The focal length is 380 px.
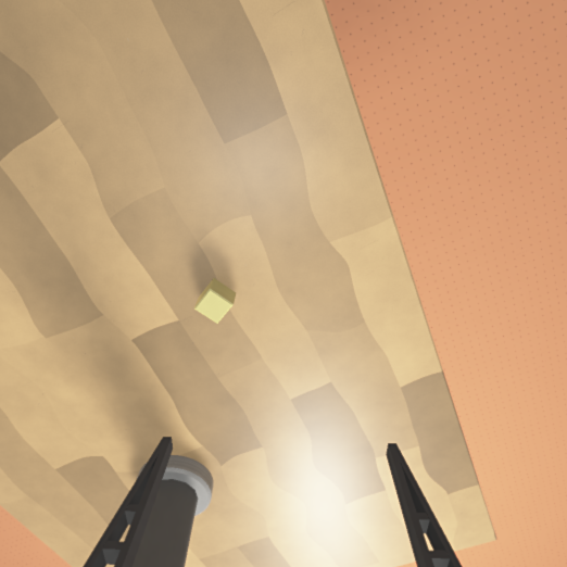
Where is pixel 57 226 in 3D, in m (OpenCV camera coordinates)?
(-0.192, -0.048, 0.326)

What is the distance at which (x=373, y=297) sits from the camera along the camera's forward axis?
35.8 centimetres

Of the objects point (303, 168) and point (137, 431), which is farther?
point (137, 431)

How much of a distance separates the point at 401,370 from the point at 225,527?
0.318 m

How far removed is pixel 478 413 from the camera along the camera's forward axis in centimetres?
137.9

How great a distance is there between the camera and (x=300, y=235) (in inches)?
13.08

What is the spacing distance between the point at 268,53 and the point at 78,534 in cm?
59.9

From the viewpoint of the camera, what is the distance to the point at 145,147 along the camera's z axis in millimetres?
301

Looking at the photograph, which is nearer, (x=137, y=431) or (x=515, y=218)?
(x=137, y=431)

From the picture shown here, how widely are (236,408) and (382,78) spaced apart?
865mm

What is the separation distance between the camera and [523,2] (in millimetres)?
869

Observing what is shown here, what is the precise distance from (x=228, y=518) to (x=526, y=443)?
55.68 inches

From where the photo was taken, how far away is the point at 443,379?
40.0cm

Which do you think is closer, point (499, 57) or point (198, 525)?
point (198, 525)

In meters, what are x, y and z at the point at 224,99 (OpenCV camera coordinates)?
(-0.044, -0.137, 0.288)

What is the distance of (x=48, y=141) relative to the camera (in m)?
0.298

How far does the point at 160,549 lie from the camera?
0.358 metres

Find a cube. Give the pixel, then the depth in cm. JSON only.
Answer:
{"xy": [215, 300], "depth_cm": 33.0}
